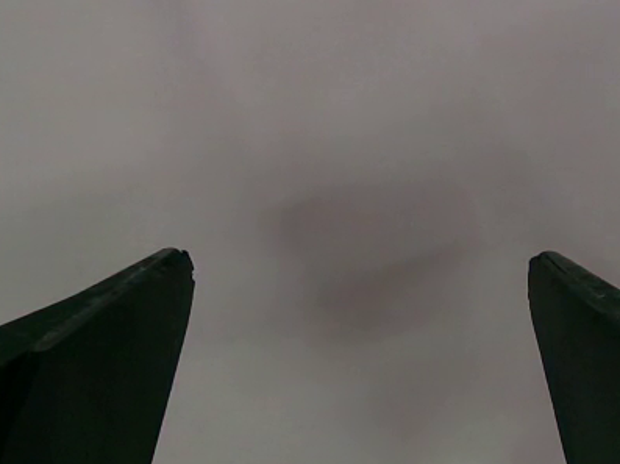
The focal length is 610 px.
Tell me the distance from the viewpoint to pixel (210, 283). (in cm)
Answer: 20.9 centimeters
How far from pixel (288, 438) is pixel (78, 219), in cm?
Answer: 10.2 centimeters
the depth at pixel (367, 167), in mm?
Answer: 193 millimeters
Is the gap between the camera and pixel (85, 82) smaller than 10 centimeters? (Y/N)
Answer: N
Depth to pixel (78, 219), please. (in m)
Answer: 0.212 meters
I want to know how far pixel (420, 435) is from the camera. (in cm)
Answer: 20.7 centimeters
